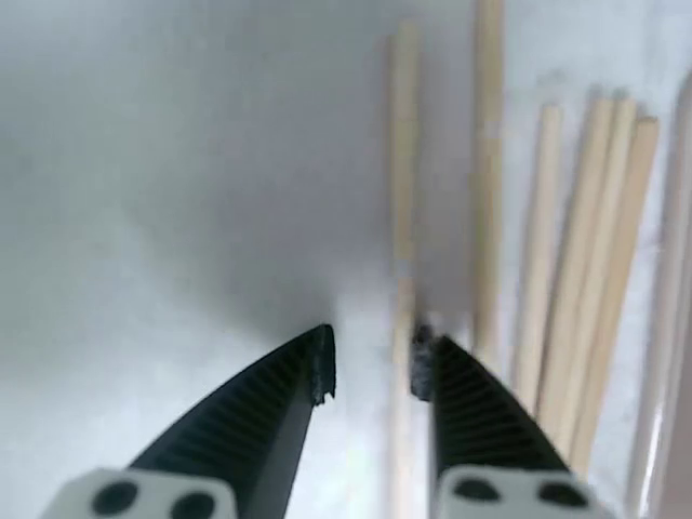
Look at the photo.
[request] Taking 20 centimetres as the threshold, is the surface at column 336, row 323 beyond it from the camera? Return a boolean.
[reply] False
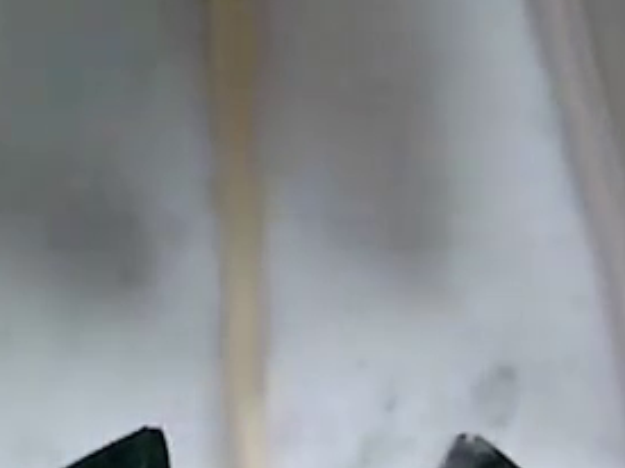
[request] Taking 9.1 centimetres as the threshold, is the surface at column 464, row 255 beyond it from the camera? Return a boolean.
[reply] True
